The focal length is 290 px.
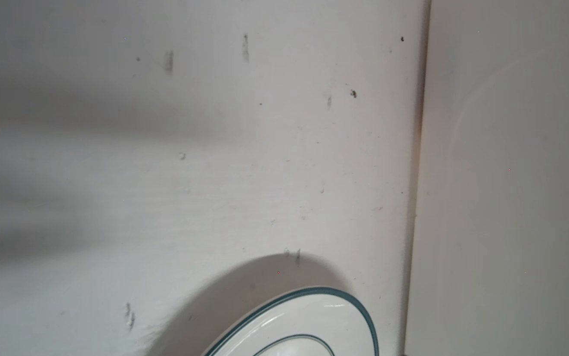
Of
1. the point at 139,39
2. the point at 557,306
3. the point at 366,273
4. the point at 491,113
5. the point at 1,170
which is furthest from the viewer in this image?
the point at 366,273

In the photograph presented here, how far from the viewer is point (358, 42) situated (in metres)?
0.201

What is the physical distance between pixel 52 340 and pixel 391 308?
0.244 m

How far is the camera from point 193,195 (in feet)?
0.460

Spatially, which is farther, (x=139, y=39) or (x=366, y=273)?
(x=366, y=273)

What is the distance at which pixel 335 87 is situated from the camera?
0.627 feet

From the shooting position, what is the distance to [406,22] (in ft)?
0.753

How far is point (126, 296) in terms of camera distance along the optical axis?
12.6 centimetres

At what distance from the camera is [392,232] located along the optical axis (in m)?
0.246

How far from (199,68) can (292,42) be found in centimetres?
5.8

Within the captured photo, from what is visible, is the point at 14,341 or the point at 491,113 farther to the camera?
the point at 491,113

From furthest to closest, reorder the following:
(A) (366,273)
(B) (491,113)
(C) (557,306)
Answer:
(A) (366,273) > (B) (491,113) > (C) (557,306)

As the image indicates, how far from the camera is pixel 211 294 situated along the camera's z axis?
0.492ft

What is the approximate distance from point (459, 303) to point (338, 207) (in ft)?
0.398

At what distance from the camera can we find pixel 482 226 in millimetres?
205

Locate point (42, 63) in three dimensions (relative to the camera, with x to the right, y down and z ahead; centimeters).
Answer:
(-8.5, -3.7, 10.5)

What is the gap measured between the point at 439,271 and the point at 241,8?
22.5 cm

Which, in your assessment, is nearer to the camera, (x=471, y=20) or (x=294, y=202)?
(x=294, y=202)

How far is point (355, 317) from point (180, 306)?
0.458 ft

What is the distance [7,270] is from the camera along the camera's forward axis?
102 mm

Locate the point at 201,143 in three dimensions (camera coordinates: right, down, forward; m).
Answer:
(-0.040, -0.015, 0.141)

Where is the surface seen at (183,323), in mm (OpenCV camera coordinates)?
(-52, 70, 142)

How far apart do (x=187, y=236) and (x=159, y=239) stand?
13 mm
